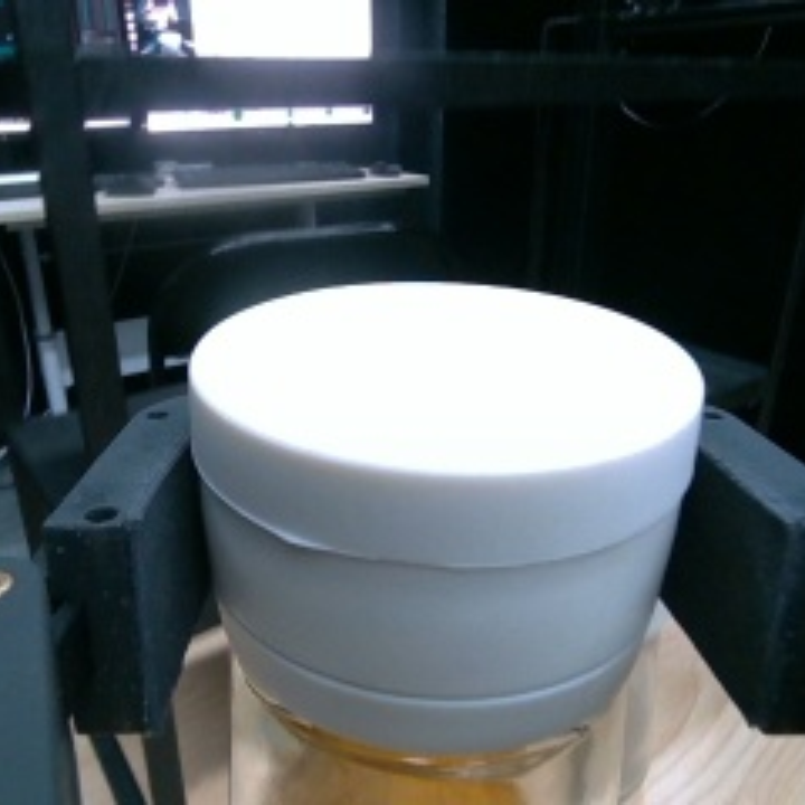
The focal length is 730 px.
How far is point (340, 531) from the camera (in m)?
0.063
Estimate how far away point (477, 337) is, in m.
0.086
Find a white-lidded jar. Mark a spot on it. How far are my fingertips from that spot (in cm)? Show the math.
Where the fingertips would meet: at (417, 445), depth ≈ 11.2 cm
White-lidded jar: at (444, 427), depth ≈ 6.5 cm
Forward = object depth − fingertip depth = 6.5 − 11.2 = -4.7 cm
Right of the fingertips ≈ -0.2 cm
Down from the fingertips ≈ -0.4 cm
Straight-line distance = √(forward² + right² + down²) = √((-4.7)² + (-0.2)² + (-0.4)²) = 4.7 cm
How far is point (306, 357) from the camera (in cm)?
8.1
